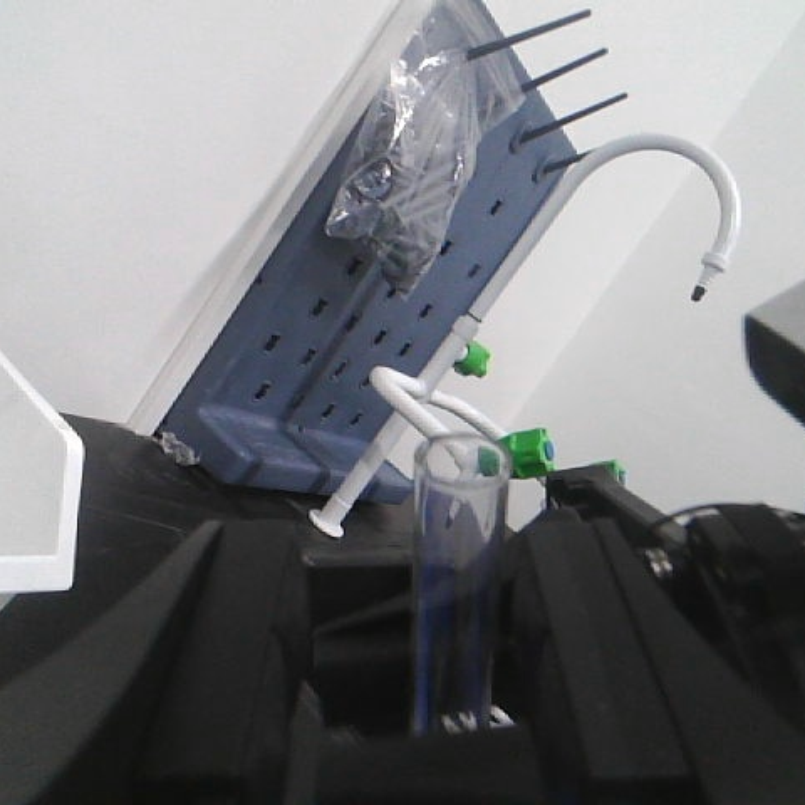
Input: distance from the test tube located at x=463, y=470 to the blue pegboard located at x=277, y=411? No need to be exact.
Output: around 82 centimetres
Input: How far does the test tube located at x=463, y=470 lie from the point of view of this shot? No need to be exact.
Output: around 12 centimetres
